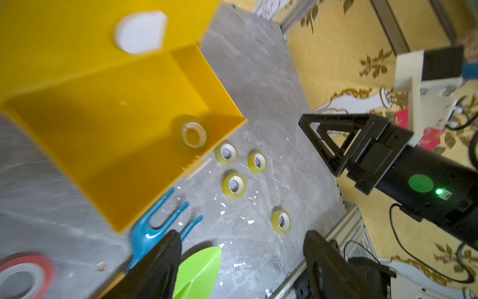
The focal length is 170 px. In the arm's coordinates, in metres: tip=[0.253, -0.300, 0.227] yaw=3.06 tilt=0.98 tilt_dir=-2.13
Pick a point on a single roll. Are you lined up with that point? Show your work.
Single roll: pixel (192, 134)
Going straight down, the gripper lands at: (163, 222)
Gap right in the picture ≈ 0.008 m
Gap up in the picture ≈ 0.114 m
Picture right, in the arm's axes = (cos(yaw), sin(yaw)) = (cos(3.06), sin(3.06)) = (-0.997, 0.082)
Picture up, in the arm's axes = (-sin(yaw), cos(yaw)) = (-0.082, -0.997)
Move = gap right × picture right + gap up × picture up = 0.008 × (-0.997, 0.082) + 0.114 × (-0.082, -0.997) = (-0.017, -0.113) m
New position = tip + move = (0.253, -0.300) + (-0.017, -0.113) = (0.236, -0.413) m
Distance to move = √((-0.017)² + (-0.113)²) = 0.114 m
Lined up (within 0.02 m)? 0.114 ≥ 0.02, so no
